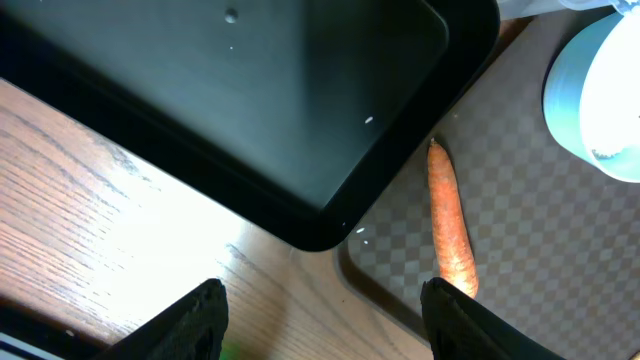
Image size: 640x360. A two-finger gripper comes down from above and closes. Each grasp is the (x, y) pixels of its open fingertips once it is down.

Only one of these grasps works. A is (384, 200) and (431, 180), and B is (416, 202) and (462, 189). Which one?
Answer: B

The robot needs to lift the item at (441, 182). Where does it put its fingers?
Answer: [[414, 225], [468, 207]]

